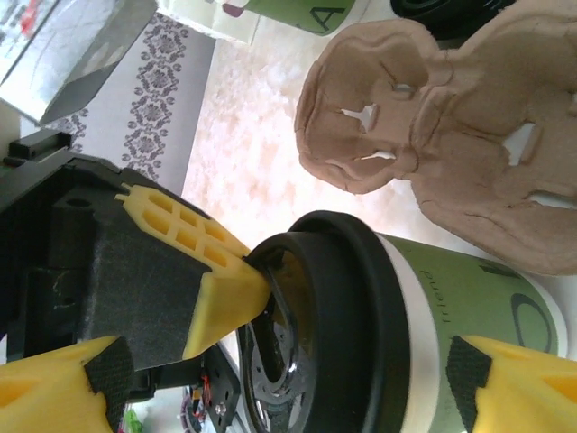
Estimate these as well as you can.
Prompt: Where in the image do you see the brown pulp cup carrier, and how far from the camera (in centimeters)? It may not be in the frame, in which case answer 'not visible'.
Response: <451, 136>, 18.5 cm

